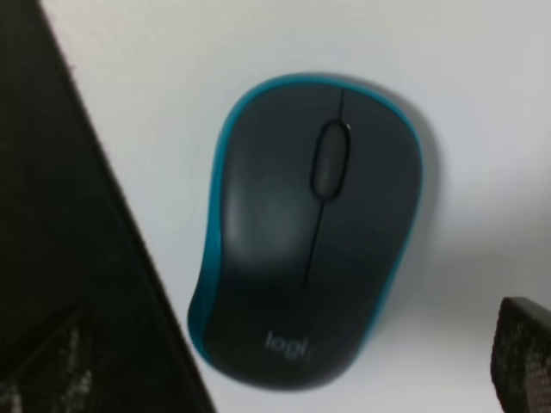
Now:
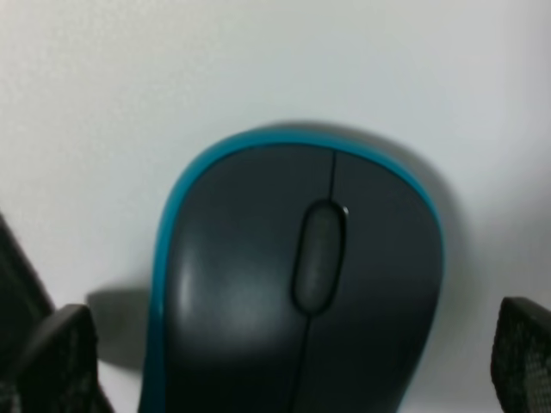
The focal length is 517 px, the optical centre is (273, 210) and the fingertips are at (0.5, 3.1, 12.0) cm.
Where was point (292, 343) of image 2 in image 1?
[309, 223]
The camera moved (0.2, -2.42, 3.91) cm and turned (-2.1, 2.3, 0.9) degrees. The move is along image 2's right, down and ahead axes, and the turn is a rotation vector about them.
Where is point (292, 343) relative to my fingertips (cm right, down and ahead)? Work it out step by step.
Same point in image 1: (309, 223)
Lens distortion: small
Without the rotation = (309, 223) rotated by (2.1, -2.3, -0.9) degrees = (288, 204)
Parallax in y = 204 - 343 = -139 px
Pixels from centre = 204 - 210 = -6 px
Depth = (focal length · move down - pixels from centre · move ahead) / parallax = (517 · (-2.42) - (-6) · 3.91) / (-139) = (-1251.14 - (-23.46)) / (-139) = -1227.68 / (-139) = 8.8 cm
Right of the camera = (x - centre x) · depth / focal length = (292 - 273) · 8.8 / 517 = 0.3 cm
Down from the camera = (y - centre y) · depth / focal length = (343 - 210) · 8.8 / 517 = 2.3 cm
Offset = (right, down, depth) - fingertips = (0.3, 2.3, 8.8) - (0.5, 3.1, 12.0) = (-0.2, -0.8, -3.2) cm
Is that point where the fingertips would close? no
